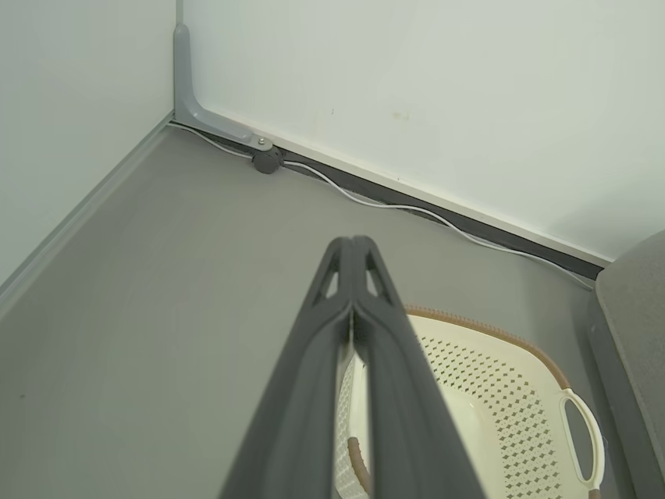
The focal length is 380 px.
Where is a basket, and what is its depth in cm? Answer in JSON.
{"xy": [503, 383], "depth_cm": 50.7}
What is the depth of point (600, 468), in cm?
37.3
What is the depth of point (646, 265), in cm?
57.9
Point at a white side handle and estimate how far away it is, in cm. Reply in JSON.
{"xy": [569, 397], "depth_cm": 43.9}
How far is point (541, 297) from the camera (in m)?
0.739
